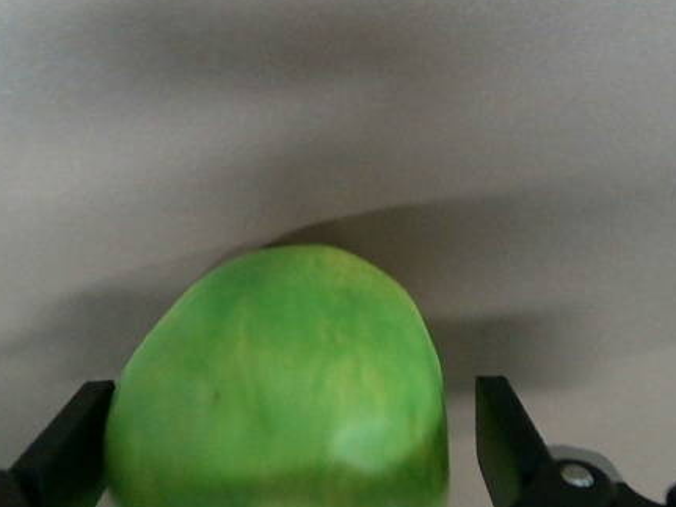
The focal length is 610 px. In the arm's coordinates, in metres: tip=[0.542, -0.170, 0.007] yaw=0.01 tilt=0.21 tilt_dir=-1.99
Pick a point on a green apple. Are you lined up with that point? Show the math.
Green apple: pixel (276, 416)
Spot straight below the gripper: (305, 355)
Offset right in the picture ≈ 0.002 m
Offset up in the picture ≈ 0.026 m, after correcting for the viewing angle (in raw pixels, the point is below the landing spot)
Picture right, in the arm's axes = (cos(yaw), sin(yaw)) = (cos(0.01), sin(0.01)) = (1.000, 0.010)
Picture up, in the arm's axes = (-sin(yaw), cos(yaw)) = (-0.010, 1.000)
Move = offset right · picture right + offset up · picture up = 0.002 · (1.000, 0.010) + 0.026 · (-0.010, 1.000) = (0.002, 0.026) m
Goal = tip + move = (0.542, -0.170) + (0.002, 0.026) = (0.544, -0.144) m
Length of the move = √(0.002² + 0.026²) = 0.026 m
Lined up (within 0.02 m)? 0.026 ≥ 0.02, so no
